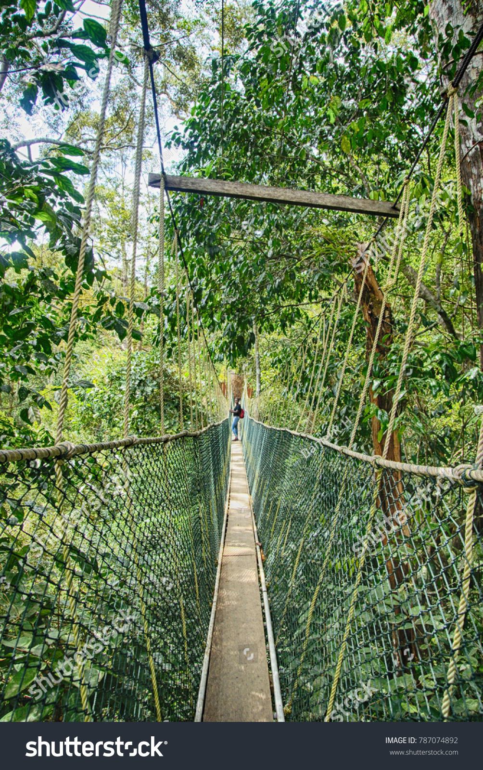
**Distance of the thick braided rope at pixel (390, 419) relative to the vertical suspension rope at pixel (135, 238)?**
It comes to 1.38 metres.

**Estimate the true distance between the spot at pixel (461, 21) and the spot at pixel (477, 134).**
I'd say 0.72 metres.

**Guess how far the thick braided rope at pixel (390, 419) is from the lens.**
Somewhere near 1.86 metres.

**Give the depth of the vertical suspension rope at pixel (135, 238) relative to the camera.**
I'd estimate 2.02 metres.

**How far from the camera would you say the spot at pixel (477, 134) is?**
Close to 2.56 metres.

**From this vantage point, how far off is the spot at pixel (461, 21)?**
Depth: 2.64 metres.

